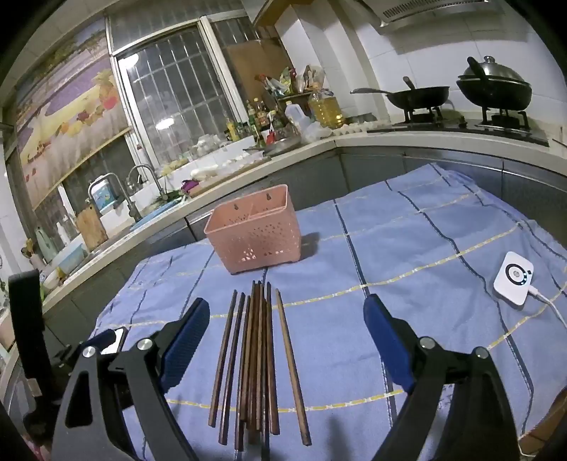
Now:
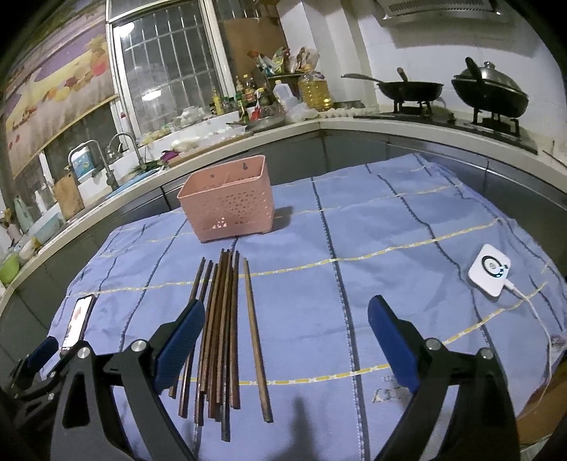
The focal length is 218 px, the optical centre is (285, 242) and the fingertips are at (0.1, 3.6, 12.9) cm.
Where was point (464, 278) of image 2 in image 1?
[490, 290]
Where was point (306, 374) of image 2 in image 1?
[342, 399]
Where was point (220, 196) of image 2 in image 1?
[247, 229]
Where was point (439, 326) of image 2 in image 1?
[468, 344]
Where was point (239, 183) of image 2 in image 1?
[265, 216]
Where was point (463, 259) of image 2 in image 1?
[488, 271]
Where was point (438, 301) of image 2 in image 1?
[466, 319]
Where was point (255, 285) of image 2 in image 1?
[289, 316]
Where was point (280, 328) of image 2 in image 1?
[316, 357]
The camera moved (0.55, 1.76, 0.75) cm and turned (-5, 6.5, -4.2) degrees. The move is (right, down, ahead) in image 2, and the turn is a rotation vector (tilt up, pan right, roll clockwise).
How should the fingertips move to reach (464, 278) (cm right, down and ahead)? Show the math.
In image 1: (490, 290)
Lens distortion: too large to triangulate
Estimated depth ≈ 20.4 cm
Right of the camera ≈ 22.7 cm
Down from the camera ≈ 4.5 cm
Offset = (right, down, depth) − fingertips = (22.7, 4.5, 20.4) − (0.1, 3.6, 12.9) = (22.6, 0.9, 7.5) cm
Would closing now pinch that exact spot? no
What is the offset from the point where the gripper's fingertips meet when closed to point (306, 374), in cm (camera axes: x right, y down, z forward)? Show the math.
In image 1: (342, 399)
Lens distortion: too large to triangulate
Estimated depth ≈ 18.5 cm
Right of the camera ≈ 2.1 cm
Down from the camera ≈ 12.9 cm
Offset = (right, down, depth) − fingertips = (2.1, 12.9, 18.5) − (0.1, 3.6, 12.9) = (2.0, 9.3, 5.6) cm
Would closing now pinch that exact spot? no
